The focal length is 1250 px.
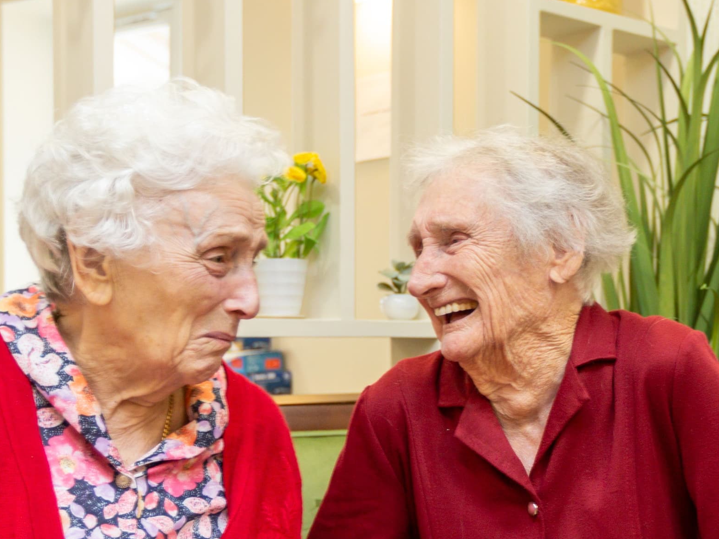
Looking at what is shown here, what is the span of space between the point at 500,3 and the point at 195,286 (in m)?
1.44

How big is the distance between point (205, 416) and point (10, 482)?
0.23 metres

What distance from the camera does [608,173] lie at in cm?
172

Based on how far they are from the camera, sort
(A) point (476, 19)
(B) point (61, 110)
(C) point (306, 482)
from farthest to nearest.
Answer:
(A) point (476, 19) → (B) point (61, 110) → (C) point (306, 482)

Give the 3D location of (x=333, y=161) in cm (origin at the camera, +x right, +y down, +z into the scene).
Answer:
(-4, -20, 237)

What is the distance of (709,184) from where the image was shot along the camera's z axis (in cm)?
230

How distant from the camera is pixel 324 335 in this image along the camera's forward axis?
7.35 feet

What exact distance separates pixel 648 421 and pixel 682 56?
1.54 metres

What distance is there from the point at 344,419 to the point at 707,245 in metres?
0.80

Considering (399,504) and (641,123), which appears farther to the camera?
(641,123)

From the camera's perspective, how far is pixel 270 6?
4.30 meters

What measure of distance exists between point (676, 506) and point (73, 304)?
29.4 inches

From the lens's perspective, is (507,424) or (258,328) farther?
(258,328)

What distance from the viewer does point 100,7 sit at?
2.17 m

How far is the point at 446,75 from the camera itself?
8.15 feet

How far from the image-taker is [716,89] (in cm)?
230

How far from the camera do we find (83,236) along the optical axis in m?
1.42

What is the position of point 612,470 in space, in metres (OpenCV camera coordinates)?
(0.30, 0.24, 1.46)

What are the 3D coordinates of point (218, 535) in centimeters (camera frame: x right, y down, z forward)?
(-16, 30, 144)

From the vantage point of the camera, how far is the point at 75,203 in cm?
142

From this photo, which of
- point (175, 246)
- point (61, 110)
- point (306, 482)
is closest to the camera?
point (175, 246)

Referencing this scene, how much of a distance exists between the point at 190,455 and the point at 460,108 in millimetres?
2055

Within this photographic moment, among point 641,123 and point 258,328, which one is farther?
point 641,123
